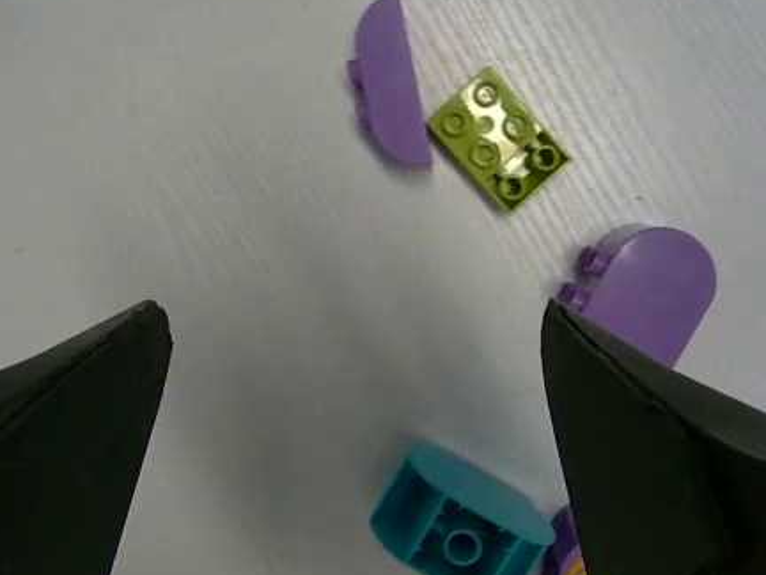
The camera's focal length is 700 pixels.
**A horizontal scan of the image sees the purple half-round before the lime brick near (502, 141). At which edge, right or left, does the scan finish?**
Right.

**If the lime brick near (502, 141) is towed to the left on screen, is it being pulled toward the purple half-round?**
Yes.

